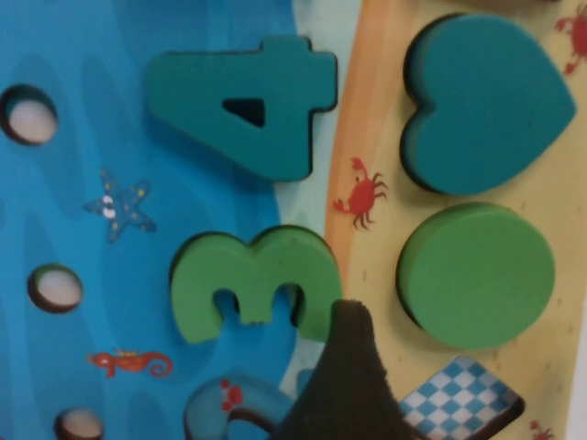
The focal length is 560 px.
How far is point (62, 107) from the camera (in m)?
0.123
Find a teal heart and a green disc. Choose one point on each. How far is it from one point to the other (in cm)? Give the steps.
Teal heart: at (493, 100), depth ≈ 11.9 cm
Green disc: at (475, 266), depth ≈ 13.2 cm
Offset in the image plane ≈ 3.6 cm
Depth offset = 13.2 − 11.9 = 1.3 cm
Straight-line distance = √(offset in the image plane² + depth offset²) = √(3.6² + 1.3²) = 3.8 cm
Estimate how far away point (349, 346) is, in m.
0.091
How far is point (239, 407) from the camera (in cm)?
14.6
